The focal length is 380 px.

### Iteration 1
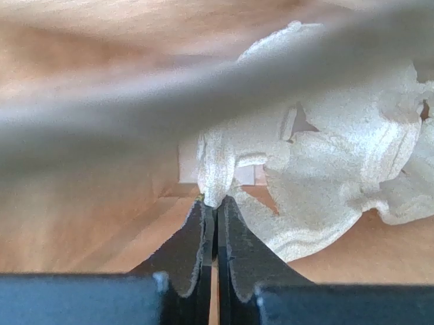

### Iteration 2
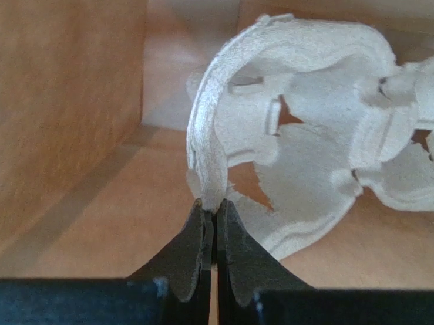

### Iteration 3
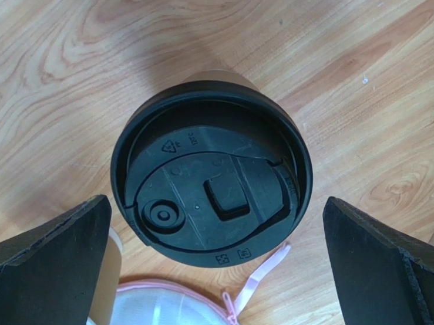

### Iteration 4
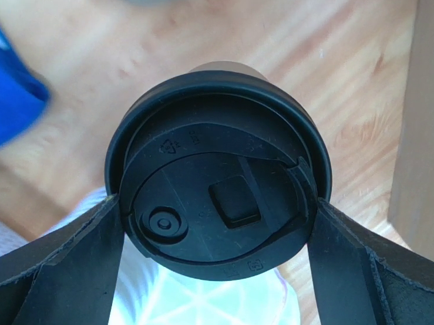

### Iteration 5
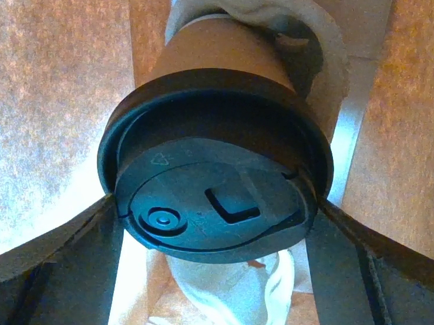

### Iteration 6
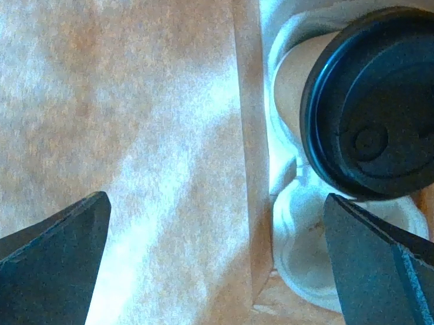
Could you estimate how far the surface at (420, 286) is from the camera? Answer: ~0.079 m
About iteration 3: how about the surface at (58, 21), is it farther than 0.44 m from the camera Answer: no
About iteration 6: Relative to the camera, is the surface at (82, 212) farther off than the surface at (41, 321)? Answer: yes
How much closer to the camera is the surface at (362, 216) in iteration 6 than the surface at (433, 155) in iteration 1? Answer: 0.022 m
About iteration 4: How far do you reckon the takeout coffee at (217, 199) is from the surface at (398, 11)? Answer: ~0.339 m
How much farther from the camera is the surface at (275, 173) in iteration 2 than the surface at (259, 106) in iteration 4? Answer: 0.045 m
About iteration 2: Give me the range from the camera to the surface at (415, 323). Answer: ~0.031 m
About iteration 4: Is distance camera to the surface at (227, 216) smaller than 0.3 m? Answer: yes
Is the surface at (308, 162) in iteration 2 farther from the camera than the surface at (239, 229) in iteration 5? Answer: yes
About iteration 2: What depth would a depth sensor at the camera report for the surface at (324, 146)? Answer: ~0.171 m
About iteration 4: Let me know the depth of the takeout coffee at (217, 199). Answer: ~0.130 m
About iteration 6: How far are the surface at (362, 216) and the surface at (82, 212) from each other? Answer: ~0.088 m
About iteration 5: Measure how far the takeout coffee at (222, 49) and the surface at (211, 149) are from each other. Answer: ~0.058 m
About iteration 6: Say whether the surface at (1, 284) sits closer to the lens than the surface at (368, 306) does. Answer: yes
